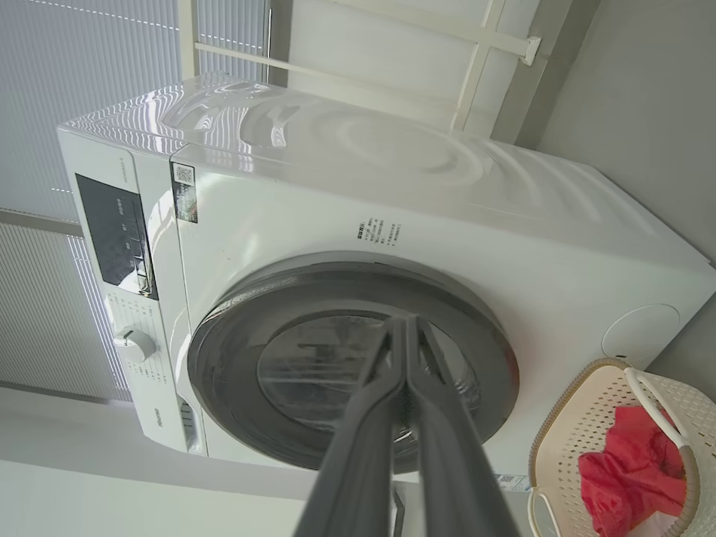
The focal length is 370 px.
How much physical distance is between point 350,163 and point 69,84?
122.3 centimetres

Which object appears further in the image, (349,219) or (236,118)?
(236,118)

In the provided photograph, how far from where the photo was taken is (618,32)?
2.513ft

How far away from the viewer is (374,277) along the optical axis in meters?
0.41

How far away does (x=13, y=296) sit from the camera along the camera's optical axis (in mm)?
1650

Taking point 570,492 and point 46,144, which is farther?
point 46,144

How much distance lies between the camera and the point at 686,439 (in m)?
0.33

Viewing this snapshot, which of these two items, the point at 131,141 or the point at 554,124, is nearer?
the point at 131,141

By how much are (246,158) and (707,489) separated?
561 mm

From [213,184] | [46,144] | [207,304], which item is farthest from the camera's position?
[46,144]

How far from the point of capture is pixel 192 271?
1.586 ft

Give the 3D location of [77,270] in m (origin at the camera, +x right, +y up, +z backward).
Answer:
(-1.107, -0.007, -1.545)

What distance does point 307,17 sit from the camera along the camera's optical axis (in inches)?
41.99

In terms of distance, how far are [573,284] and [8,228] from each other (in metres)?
1.89

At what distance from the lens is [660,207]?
1.864 feet

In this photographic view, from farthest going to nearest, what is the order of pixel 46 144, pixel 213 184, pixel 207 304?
pixel 46 144
pixel 207 304
pixel 213 184

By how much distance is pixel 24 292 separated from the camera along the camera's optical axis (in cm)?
163.6

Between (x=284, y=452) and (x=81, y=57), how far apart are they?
4.226ft

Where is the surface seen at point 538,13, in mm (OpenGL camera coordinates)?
(513, 728, -995)

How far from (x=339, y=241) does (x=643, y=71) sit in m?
0.72

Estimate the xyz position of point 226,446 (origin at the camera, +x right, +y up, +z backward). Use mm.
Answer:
(-239, -324, -699)

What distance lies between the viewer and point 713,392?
42.5 centimetres

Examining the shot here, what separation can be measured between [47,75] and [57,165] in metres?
0.29
